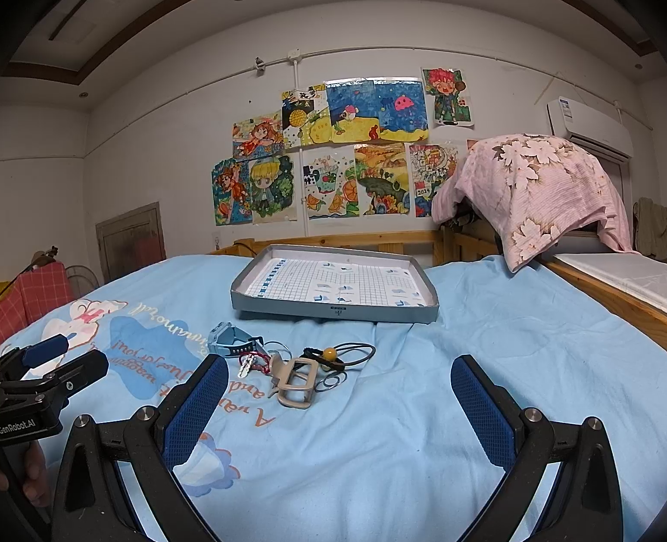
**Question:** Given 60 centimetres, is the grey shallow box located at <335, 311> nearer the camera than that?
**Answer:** Yes.

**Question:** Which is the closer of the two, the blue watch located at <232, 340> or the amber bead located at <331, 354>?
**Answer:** amber bead

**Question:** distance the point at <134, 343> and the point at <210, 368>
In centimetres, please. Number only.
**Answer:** 35.6

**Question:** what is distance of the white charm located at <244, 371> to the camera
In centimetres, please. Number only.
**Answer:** 31.1

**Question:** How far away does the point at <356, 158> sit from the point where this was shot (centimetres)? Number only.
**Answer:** 124.3

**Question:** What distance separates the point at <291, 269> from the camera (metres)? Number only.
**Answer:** 0.581

